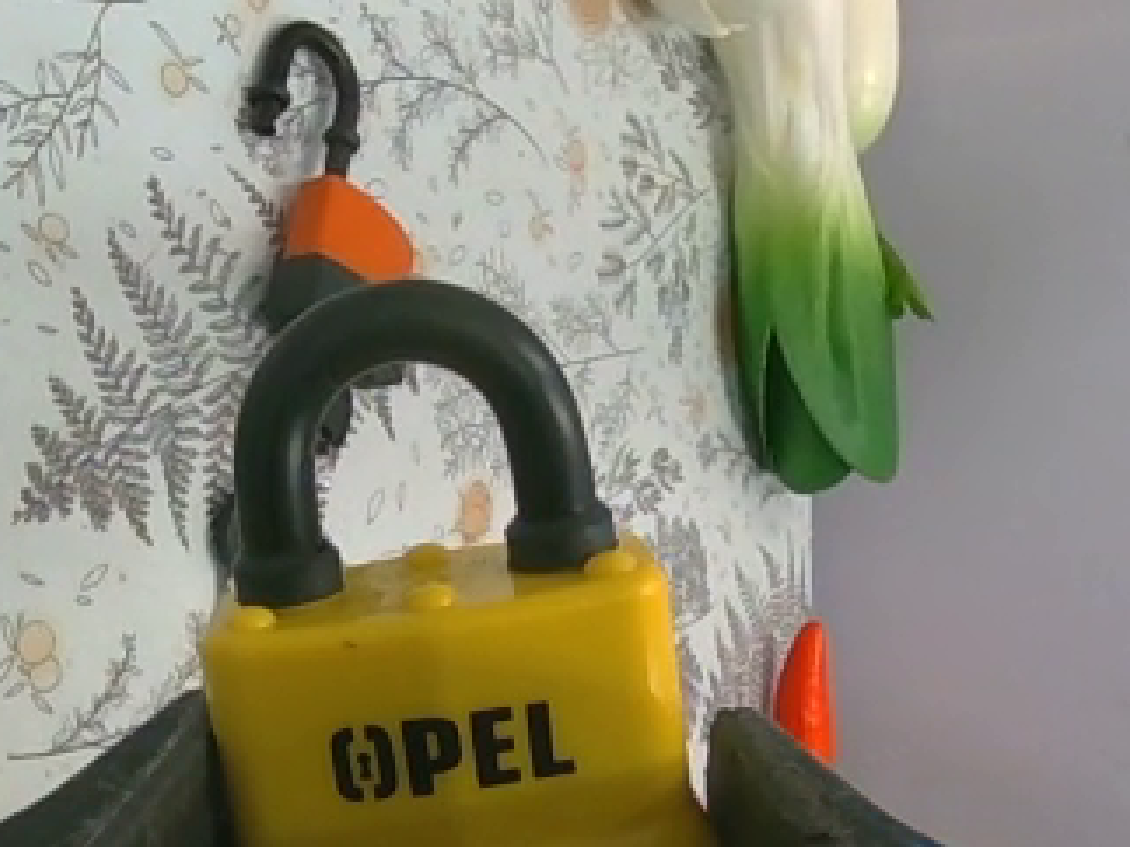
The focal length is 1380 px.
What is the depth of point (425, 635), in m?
0.123
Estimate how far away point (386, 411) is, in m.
0.408
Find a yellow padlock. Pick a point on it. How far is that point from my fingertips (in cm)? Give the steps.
Where the fingertips would meet: at (474, 732), depth ≈ 14.9 cm
Yellow padlock: at (449, 729), depth ≈ 12.5 cm
Ahead = object depth − fingertip depth = 12.5 − 14.9 = -2.4 cm
Right of the fingertips ≈ -0.2 cm
Down from the fingertips ≈ -0.3 cm
Distance = √(ahead² + right² + down²) = √((-2.4)² + (-0.2)² + (-0.3)²) = 2.4 cm
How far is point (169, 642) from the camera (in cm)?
33.5
